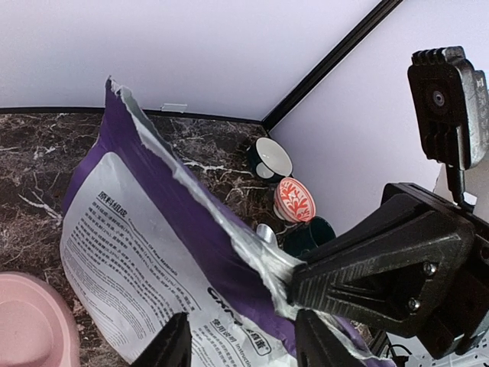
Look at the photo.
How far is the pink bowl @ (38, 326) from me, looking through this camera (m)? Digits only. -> 0.221
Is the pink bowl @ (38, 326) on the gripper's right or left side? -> left
